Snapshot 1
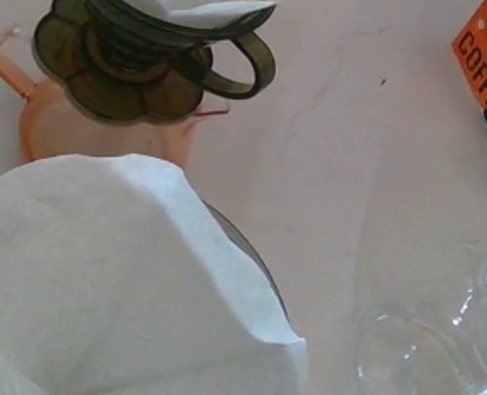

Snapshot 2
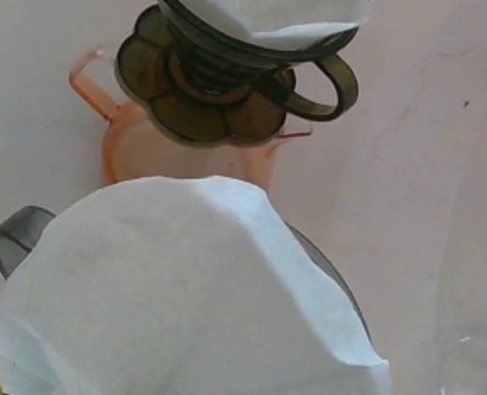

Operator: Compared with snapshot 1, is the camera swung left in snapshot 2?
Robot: yes
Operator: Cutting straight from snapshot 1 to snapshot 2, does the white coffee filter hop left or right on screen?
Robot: right
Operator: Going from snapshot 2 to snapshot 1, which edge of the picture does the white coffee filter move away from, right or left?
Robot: right
